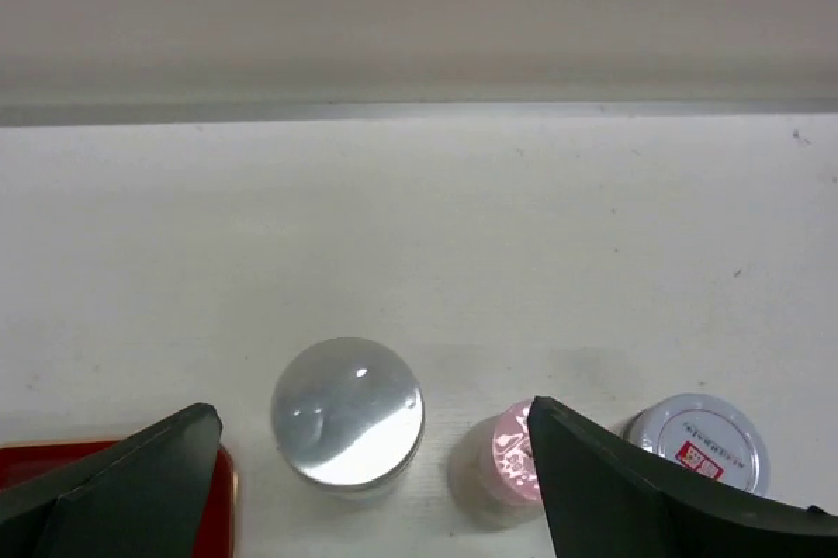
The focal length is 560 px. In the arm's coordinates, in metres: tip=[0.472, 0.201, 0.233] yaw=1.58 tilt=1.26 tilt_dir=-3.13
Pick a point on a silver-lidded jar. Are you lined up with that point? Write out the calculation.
Silver-lidded jar: pixel (346, 411)
Spot straight below the gripper: (380, 453)
Gap right in the image ~ -0.012 m
Gap up in the image ~ 0.016 m
Image right, in the arm's axes = (cos(yaw), sin(yaw)) = (cos(1.58), sin(1.58)) = (-0.009, 1.000)
Image up, in the arm's axes = (-sin(yaw), cos(yaw)) = (-1.000, -0.009)
Move = gap right * image right + gap up * image up = -0.012 * (-0.009, 1.000) + 0.016 * (-1.000, -0.009) = (-0.016, -0.012) m
New position = tip + move = (0.472, 0.201) + (-0.016, -0.012) = (0.456, 0.189) m
Distance to move = sqrt((-0.016)**2 + (-0.012)**2) = 0.02000 m
Lined up (within 0.02 m)? 0.02000 >= 0.02, so no
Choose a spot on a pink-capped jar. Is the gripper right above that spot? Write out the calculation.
Pink-capped jar: pixel (492, 478)
Spot straight below the gripper: (380, 453)
Gap right in the image ~ 0.049 m
Gap up in the image ~ -0.001 m
Image right, in the arm's axes = (cos(yaw), sin(yaw)) = (cos(1.58), sin(1.58)) = (-0.009, 1.000)
Image up, in the arm's axes = (-sin(yaw), cos(yaw)) = (-1.000, -0.009)
Move = gap right * image right + gap up * image up = 0.049 * (-0.009, 1.000) + (-0.001) * (-1.000, -0.009) = (0.001, 0.049) m
New position = tip + move = (0.472, 0.201) + (0.001, 0.049) = (0.473, 0.250) m
Distance to move = sqrt(0.001**2 + 0.049**2) = 0.049 m
Lined up (within 0.02 m)? 0.049 >= 0.02, so no
